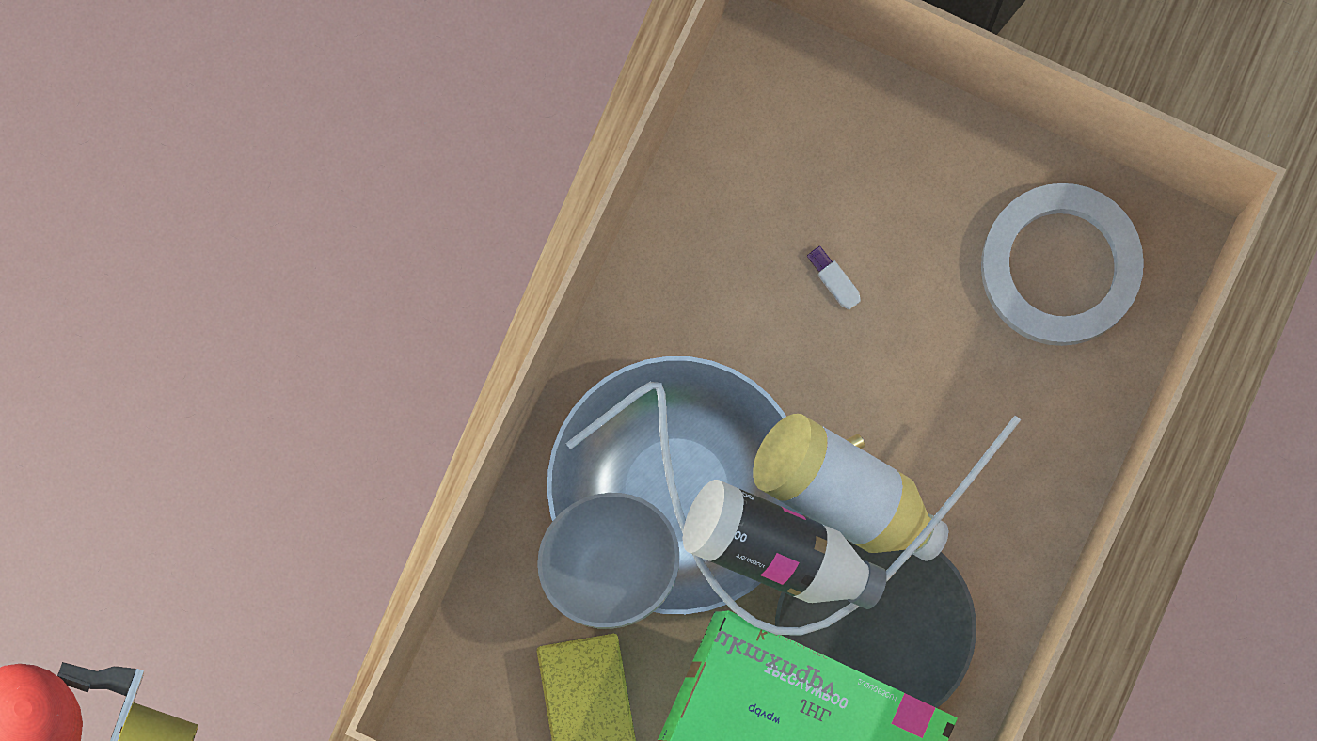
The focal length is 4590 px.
The range from the camera to the bottle at (844,488) is 3.1 meters.
The distance from the camera to the bowl at (609,560) is 3.2 meters.
From where the picture was taken, the point at (894,60) is about 3.3 meters away.
The depth of the point at (459,488) is 3.2 meters.
